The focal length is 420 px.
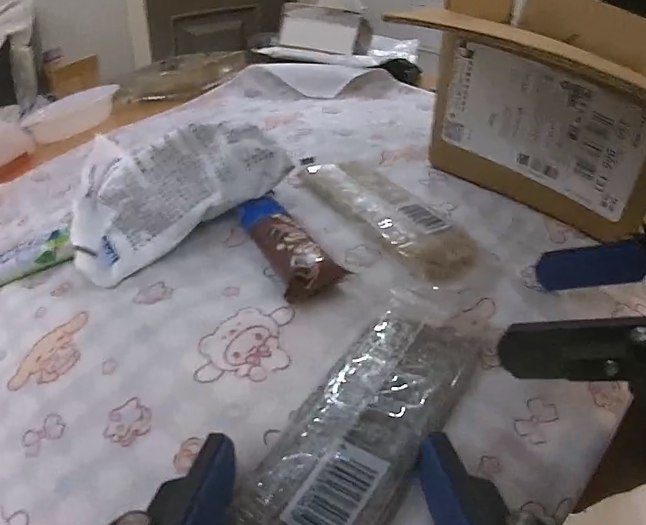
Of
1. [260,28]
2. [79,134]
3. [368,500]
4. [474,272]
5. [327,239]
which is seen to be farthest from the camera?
[260,28]

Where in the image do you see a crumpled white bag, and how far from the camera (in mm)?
(173,189), 208 mm

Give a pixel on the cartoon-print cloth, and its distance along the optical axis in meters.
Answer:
(58, 385), 0.142 meters

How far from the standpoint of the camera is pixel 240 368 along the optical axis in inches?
5.90

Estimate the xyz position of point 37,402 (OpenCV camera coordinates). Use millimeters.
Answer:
(-119, 52, 135)

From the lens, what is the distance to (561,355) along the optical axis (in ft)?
0.358

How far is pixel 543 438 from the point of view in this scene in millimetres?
121

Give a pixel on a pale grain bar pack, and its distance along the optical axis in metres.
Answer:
(396, 216), 0.221 metres

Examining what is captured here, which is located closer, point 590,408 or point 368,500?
point 368,500

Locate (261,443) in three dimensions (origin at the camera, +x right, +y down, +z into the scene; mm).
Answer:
(-20, 58, 124)

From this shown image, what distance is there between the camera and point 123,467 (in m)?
0.115

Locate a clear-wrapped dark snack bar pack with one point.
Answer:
[362, 419]

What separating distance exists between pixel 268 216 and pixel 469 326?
0.369 feet

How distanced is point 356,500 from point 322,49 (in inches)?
19.95

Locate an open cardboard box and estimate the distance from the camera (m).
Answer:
(545, 148), 0.222 m

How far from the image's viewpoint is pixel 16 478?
10.6 centimetres

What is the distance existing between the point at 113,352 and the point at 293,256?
0.294ft

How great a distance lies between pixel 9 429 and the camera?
123mm

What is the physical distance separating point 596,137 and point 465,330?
14.8 cm

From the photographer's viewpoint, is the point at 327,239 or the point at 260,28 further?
the point at 260,28

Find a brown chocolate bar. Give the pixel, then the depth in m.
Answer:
(298, 256), 0.183 m

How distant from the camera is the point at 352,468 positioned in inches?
4.50

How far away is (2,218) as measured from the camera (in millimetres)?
274
